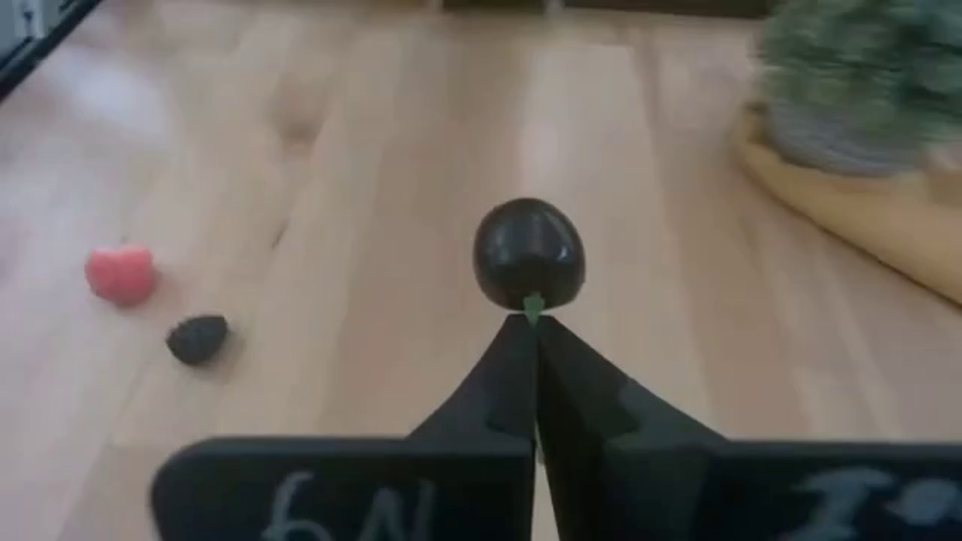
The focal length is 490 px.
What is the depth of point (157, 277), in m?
0.268
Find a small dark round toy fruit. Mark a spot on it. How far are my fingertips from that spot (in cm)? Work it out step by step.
Where the fingertips would meet: pixel (526, 349), depth ≈ 10.9 cm
Small dark round toy fruit: pixel (529, 250), depth ≈ 11.1 cm
Ahead = object depth − fingertip depth = 11.1 − 10.9 = 0.2 cm
Right of the fingertips ≈ 0.1 cm
Down from the fingertips ≈ -2.2 cm
Distance = √(ahead² + right² + down²) = √(0.2² + 0.1² + (-2.2)²) = 2.2 cm
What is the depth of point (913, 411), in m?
0.241
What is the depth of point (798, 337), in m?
0.262
